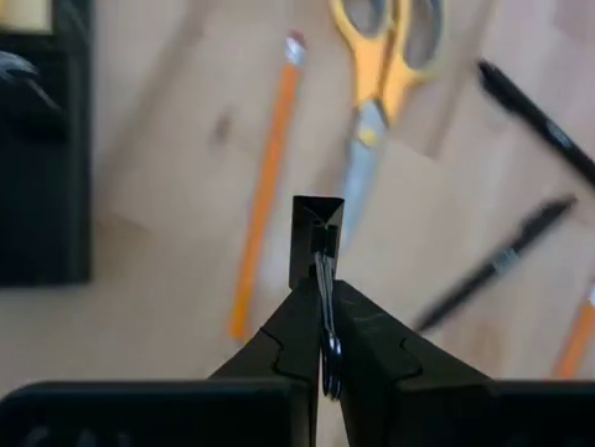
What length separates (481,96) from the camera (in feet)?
0.840

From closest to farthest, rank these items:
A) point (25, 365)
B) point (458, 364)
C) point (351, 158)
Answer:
point (458, 364) → point (25, 365) → point (351, 158)

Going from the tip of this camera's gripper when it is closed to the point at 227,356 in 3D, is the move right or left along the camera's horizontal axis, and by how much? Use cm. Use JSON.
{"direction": "left", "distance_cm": 4.3}

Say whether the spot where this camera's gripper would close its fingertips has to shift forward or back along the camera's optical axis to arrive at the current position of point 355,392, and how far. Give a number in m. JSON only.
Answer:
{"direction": "back", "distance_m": 0.033}

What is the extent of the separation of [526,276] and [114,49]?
272 millimetres

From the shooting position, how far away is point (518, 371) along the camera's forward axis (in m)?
0.244

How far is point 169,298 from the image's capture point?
20.1 centimetres

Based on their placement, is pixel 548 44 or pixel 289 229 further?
pixel 548 44

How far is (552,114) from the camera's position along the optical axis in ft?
0.878

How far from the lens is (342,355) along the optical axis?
85 mm

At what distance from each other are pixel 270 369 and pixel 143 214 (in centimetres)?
16.2

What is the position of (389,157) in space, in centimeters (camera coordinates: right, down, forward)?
(5.4, -3.9, 23.7)

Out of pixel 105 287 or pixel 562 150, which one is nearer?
pixel 105 287

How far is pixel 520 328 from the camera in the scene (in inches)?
9.76

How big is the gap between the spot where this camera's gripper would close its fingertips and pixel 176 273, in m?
0.116

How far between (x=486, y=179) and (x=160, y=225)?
0.640 feet

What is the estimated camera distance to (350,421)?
0.268 ft

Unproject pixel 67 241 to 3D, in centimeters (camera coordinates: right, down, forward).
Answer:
(-10.3, 0.8, 17.6)

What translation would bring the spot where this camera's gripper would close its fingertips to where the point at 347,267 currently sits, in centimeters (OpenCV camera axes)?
(2.0, 0.4, 11.5)

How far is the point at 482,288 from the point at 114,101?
9.18 inches

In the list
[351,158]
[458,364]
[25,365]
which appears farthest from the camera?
[351,158]

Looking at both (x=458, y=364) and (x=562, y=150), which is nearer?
(x=458, y=364)

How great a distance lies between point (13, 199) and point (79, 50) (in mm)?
77

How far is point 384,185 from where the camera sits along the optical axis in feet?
0.769

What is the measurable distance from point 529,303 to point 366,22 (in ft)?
0.651

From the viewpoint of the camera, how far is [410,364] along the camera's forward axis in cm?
6.3

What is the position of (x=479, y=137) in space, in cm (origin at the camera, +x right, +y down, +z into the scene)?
(11.3, -5.4, 25.3)
